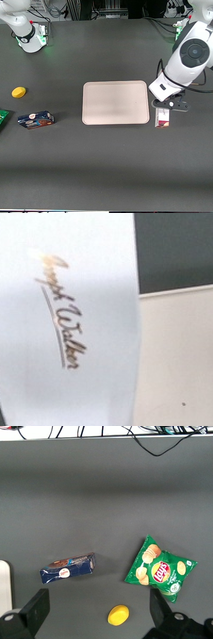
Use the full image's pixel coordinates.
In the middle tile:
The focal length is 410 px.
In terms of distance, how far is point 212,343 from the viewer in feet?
1.450

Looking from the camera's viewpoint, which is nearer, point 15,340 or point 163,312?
point 15,340

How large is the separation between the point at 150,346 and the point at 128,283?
0.342m

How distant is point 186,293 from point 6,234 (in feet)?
1.140

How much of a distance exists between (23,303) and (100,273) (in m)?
0.021

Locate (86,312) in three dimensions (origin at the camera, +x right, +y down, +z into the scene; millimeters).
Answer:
(-5, -2, 105)

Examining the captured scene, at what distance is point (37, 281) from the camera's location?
10.5cm

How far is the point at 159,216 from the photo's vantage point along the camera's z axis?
426 millimetres

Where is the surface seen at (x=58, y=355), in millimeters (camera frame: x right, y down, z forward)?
(-12, 9, 105)

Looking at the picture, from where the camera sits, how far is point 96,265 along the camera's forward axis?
105 mm

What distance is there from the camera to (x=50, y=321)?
0.105m

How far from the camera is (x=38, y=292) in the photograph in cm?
10.5

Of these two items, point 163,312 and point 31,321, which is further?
point 163,312

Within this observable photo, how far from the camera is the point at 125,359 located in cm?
10.6

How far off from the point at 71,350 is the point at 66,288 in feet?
0.052

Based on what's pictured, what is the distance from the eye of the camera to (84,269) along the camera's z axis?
0.344ft

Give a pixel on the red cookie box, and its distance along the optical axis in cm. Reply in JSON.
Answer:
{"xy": [55, 316], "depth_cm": 10.5}
